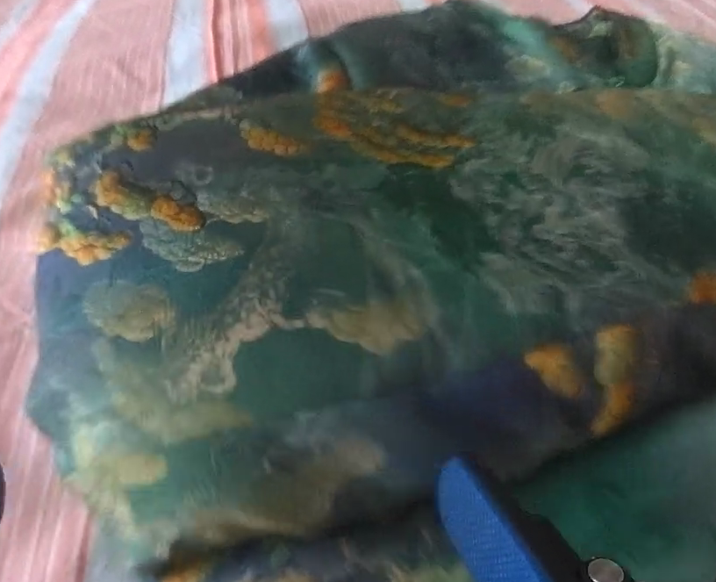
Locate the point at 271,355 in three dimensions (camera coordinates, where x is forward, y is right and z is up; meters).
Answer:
(0.148, -0.024, -0.018)

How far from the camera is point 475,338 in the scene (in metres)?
0.154

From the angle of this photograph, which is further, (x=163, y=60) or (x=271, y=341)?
(x=163, y=60)

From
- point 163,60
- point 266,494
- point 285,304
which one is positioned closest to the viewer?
point 266,494

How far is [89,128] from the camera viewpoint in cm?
28.8

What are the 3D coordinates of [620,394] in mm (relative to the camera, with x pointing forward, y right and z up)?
(154, 84, -31)

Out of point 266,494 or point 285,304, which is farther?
point 285,304

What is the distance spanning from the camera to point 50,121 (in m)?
0.294

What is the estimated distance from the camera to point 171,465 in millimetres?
130

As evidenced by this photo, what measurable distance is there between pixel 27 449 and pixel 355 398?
124 millimetres

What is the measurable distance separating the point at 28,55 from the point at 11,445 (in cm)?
35.1

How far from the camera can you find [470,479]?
10.9 cm

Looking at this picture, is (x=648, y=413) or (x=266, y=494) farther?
(x=648, y=413)

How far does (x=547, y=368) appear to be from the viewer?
151 mm

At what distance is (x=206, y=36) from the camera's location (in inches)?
14.72

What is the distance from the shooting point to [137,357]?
14.5 cm

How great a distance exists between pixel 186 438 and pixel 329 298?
57mm

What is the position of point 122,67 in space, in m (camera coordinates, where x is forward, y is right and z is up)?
(0.341, -0.161, 0.164)

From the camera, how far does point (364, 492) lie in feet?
0.440

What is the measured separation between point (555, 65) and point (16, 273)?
315 mm

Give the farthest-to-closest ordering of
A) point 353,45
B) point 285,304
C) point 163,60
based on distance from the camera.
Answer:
point 163,60, point 353,45, point 285,304

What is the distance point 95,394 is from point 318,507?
0.071 metres
